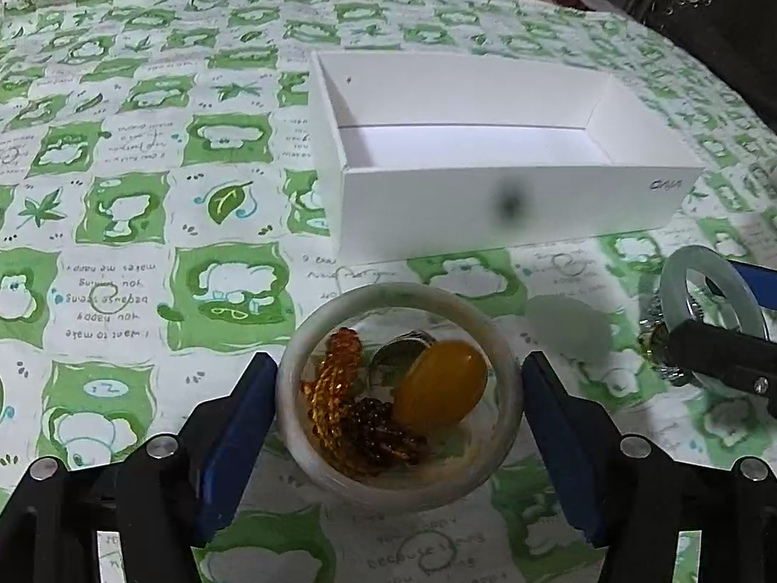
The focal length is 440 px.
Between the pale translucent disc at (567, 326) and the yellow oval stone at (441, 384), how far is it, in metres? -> About 0.07 m.
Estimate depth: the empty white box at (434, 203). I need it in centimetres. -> About 15 cm.
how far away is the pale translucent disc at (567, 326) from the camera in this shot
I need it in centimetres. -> About 16 cm.
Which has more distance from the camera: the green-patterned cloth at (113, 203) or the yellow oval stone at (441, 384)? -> The green-patterned cloth.
